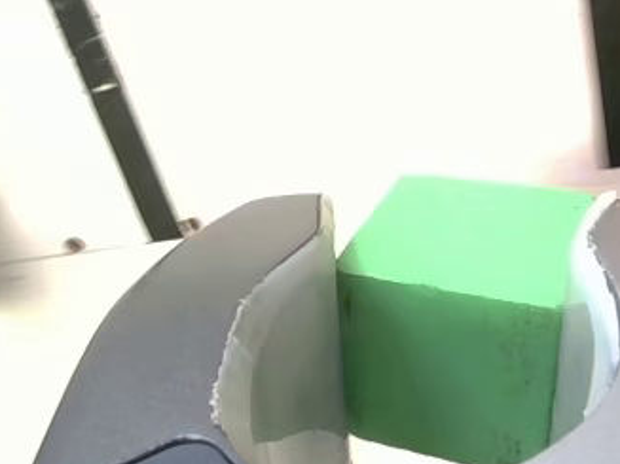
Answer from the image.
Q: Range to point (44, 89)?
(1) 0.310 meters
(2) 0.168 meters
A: 1
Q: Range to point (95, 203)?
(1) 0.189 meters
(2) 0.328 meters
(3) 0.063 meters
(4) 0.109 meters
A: 2
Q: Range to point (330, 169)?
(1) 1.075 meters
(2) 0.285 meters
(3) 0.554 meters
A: 2
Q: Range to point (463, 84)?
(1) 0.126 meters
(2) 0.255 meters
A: 2
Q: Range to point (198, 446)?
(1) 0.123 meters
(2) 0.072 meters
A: 2
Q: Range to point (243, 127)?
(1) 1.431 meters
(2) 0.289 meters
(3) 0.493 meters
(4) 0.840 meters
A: 2
